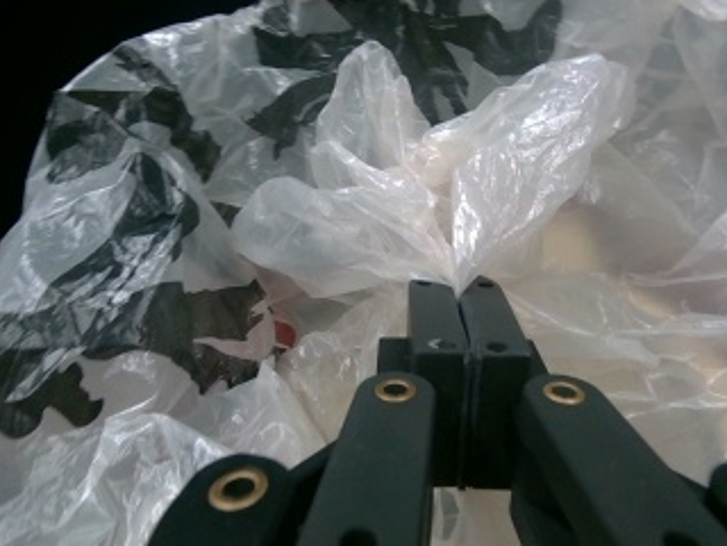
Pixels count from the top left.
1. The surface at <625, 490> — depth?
Approx. 52mm.
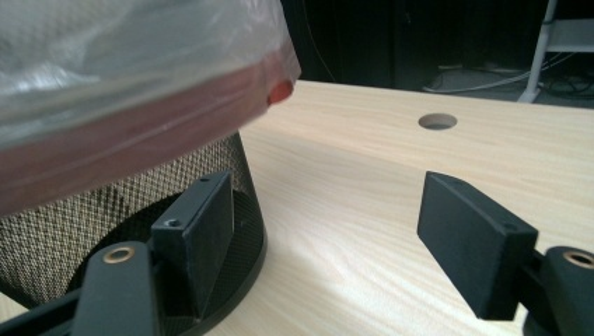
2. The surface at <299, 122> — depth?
Approx. 507mm.
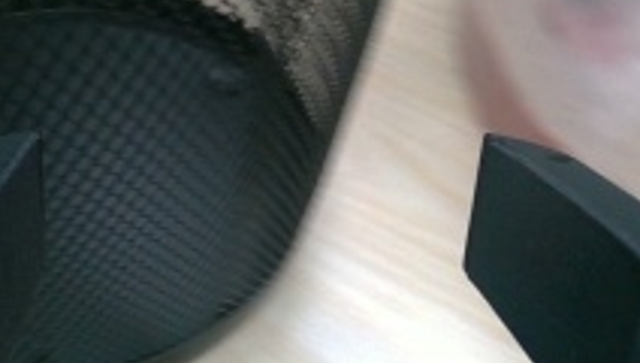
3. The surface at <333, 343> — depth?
Approx. 198mm.
